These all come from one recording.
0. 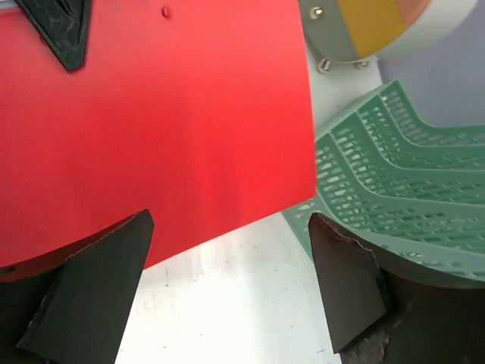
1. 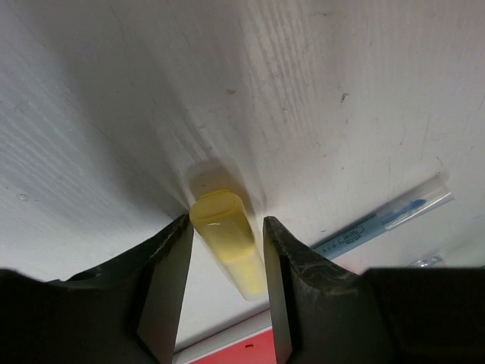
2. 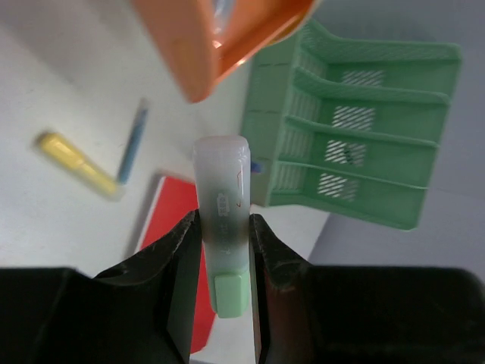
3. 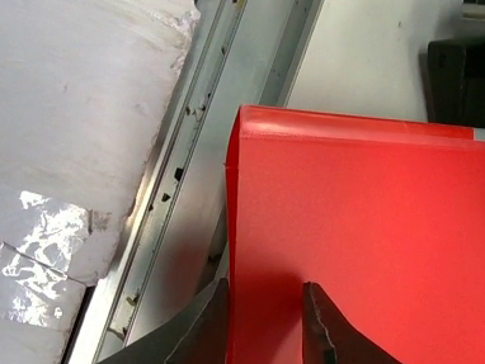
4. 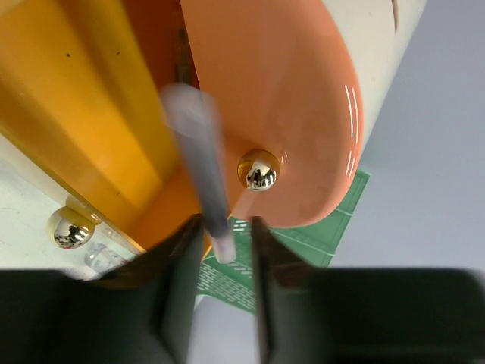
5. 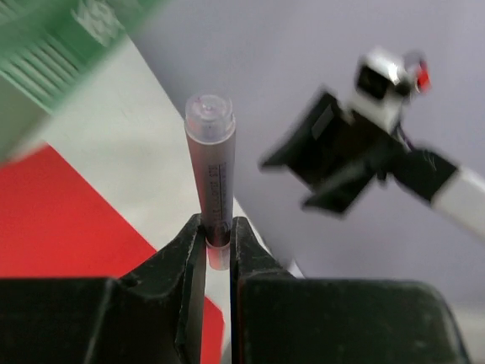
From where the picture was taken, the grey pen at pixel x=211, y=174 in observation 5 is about 0.088 m away.
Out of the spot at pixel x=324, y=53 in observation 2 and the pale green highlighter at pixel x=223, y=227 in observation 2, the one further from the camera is the spot at pixel x=324, y=53 in observation 2.
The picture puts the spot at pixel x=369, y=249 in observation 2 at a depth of 0.878 m.
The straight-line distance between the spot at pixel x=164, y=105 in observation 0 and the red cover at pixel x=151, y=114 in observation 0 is 0.012 m.
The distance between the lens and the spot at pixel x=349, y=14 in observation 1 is 0.089 m.
